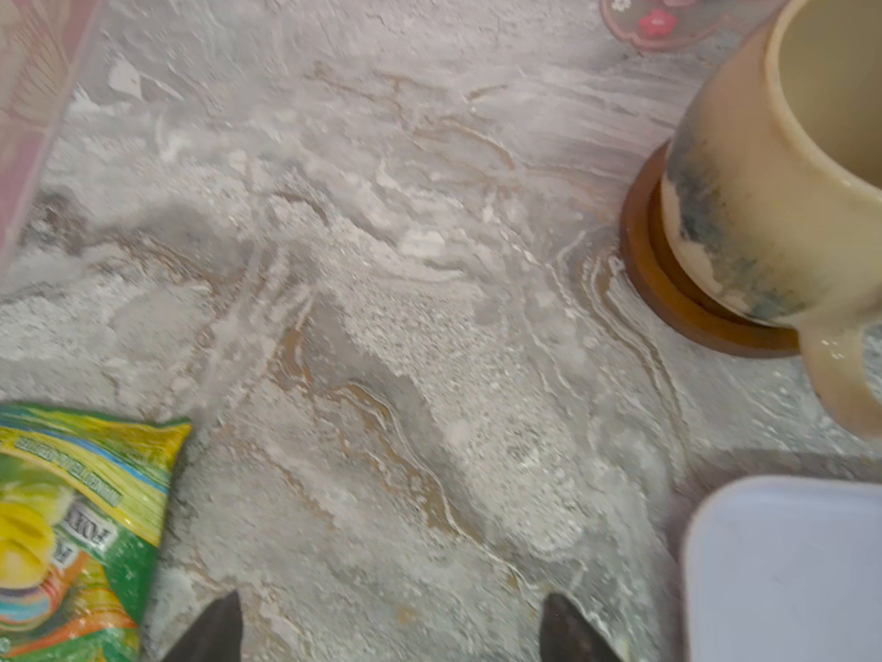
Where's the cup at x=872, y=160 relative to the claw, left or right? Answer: Right.
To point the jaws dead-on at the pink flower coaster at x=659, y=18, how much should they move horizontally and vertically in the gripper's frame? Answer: 147 millimeters to the right / 120 millimeters up.
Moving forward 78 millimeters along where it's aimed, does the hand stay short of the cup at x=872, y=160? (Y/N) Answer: Y.
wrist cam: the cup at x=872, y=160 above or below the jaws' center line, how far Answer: 65 millimeters up.
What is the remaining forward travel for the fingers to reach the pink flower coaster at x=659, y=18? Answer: Approx. 247 millimeters.
